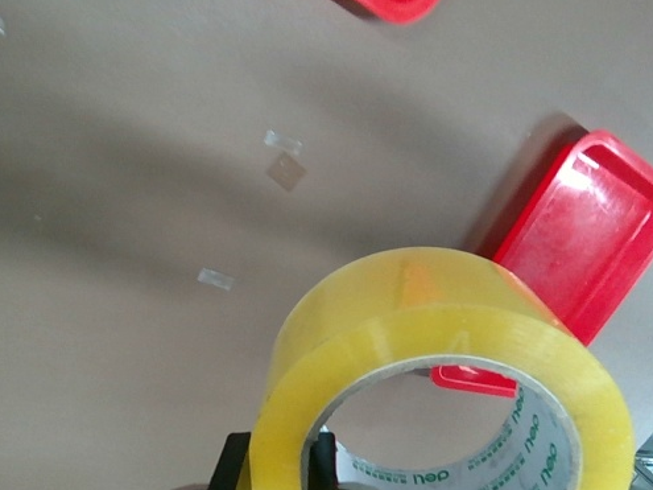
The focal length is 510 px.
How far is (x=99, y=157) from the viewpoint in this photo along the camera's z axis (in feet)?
1.19

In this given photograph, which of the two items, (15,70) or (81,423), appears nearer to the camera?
(15,70)

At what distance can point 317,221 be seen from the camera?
46.8 centimetres

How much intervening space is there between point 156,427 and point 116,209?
23.6cm

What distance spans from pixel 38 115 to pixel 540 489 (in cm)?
35.3

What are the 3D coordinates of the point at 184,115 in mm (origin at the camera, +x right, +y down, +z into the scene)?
(-105, -95, 376)

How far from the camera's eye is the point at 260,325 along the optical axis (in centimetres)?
49.5

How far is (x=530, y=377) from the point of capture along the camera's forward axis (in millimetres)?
132

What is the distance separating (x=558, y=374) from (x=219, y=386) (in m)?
0.43

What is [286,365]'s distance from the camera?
0.14 meters

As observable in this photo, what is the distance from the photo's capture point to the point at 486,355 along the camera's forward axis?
0.425 feet

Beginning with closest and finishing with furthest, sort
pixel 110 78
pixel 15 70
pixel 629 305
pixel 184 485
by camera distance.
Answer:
pixel 15 70, pixel 110 78, pixel 184 485, pixel 629 305

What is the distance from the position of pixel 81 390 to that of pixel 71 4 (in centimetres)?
31.0

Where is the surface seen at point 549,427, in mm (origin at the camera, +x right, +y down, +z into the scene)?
(67, 55, 153)

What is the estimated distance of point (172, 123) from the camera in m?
0.38

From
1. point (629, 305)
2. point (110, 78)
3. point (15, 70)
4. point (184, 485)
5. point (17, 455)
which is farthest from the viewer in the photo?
point (629, 305)

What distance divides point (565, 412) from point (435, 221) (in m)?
0.41

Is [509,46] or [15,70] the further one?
[509,46]

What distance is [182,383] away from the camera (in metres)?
0.49

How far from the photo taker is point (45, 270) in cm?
38.2

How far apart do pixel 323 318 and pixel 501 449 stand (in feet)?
0.31

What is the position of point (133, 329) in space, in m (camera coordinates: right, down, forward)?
(-0.168, 0.074, 0.437)

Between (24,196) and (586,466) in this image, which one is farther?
(24,196)
